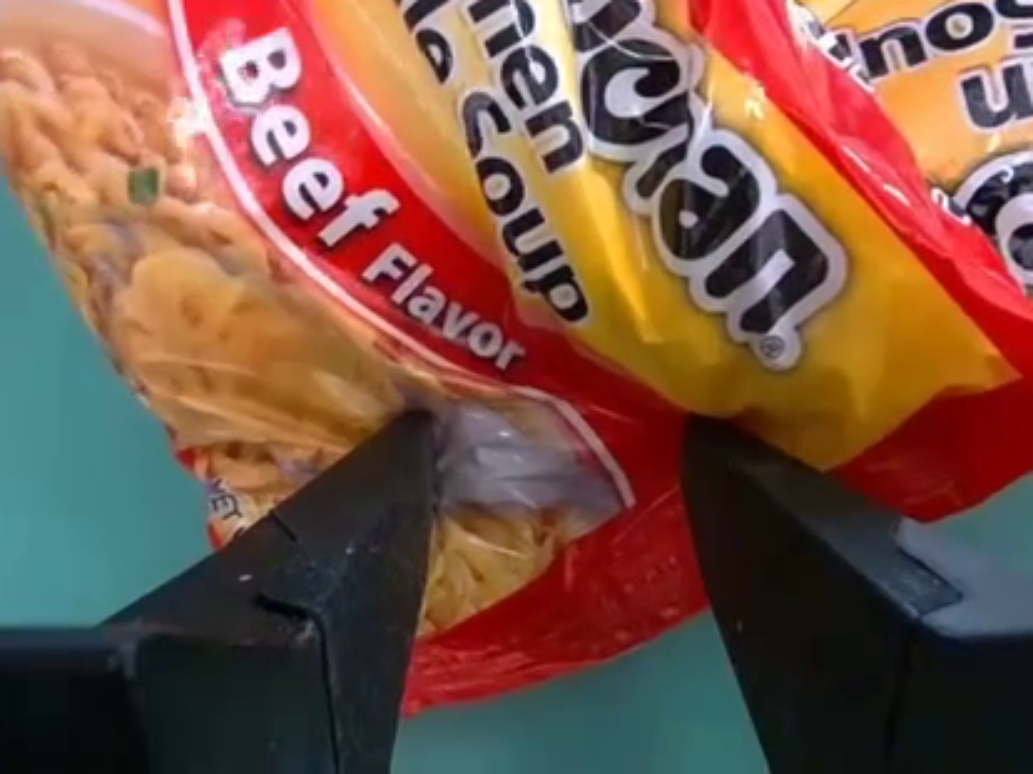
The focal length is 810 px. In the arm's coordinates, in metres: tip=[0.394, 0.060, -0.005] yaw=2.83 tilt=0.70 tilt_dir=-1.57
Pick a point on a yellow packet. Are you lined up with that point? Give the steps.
Yellow packet: pixel (1004, 103)
Where the gripper would land if it went straight down: (584, 462)
Gap right in the picture ≈ 0.053 m
Gap up in the picture ≈ 0.037 m
Picture right, in the arm's axes = (cos(yaw), sin(yaw)) = (cos(2.83), sin(2.83)) = (-0.952, 0.307)
Picture up, in the arm's axes = (-sin(yaw), cos(yaw)) = (-0.307, -0.952)
Move = gap right * picture right + gap up * picture up = 0.053 * (-0.952, 0.307) + 0.037 * (-0.307, -0.952) = (-0.062, -0.019) m
Goal = tip + move = (0.394, 0.060) + (-0.062, -0.019) = (0.332, 0.041) m
Length of the move = sqrt((-0.062)^2 + (-0.019)^2) = 0.065 m
Lined up (within 0.02 m)? 0.065 >= 0.02, so no
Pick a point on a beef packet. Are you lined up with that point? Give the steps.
Beef packet: pixel (454, 252)
Where the gripper would land if it went straight down: (584, 462)
Gap right in the picture ≈ -0.010 m
Gap up in the picture ≈ 0.020 m
Picture right, in the arm's axes = (cos(yaw), sin(yaw)) = (cos(2.83), sin(2.83)) = (-0.952, 0.307)
Picture up, in the arm's axes = (-sin(yaw), cos(yaw)) = (-0.307, -0.952)
Move = gap right * picture right + gap up * picture up = -0.010 * (-0.952, 0.307) + 0.020 * (-0.307, -0.952) = (0.003, -0.022) m
Goal = tip + move = (0.394, 0.060) + (0.003, -0.022) = (0.397, 0.038) m
Length of the move = sqrt(0.003^2 + (-0.022)^2) = 0.022 m
Lined up (within 0.02 m)? 0.022 >= 0.02, so no
